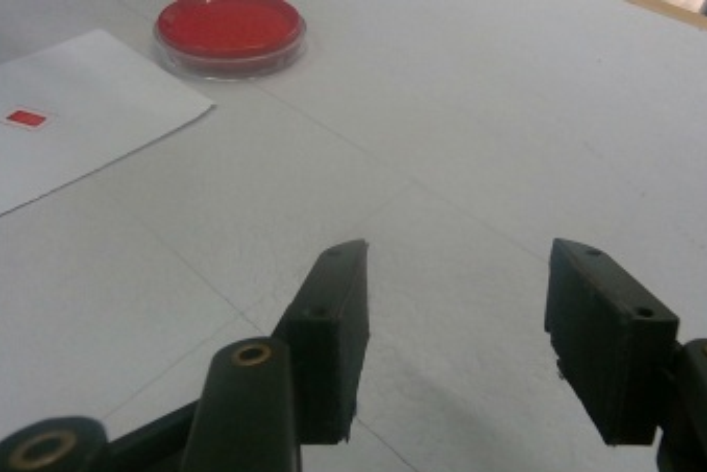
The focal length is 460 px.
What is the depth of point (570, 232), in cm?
19.0
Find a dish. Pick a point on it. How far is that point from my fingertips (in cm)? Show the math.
Where the fingertips would meet: at (454, 276), depth ~ 11.2 cm
Dish: at (228, 32), depth ~ 24.1 cm
Forward = object depth - fingertip depth = 24.1 - 11.2 = 12.9 cm
Right of the fingertips ~ -11.1 cm
Down from the fingertips ~ -12.3 cm
Distance = sqrt(forward**2 + right**2 + down**2) = sqrt(12.9**2 + (-11.1)**2 + (-12.3)**2) = 21.0 cm
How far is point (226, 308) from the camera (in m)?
0.151
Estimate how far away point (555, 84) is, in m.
0.267
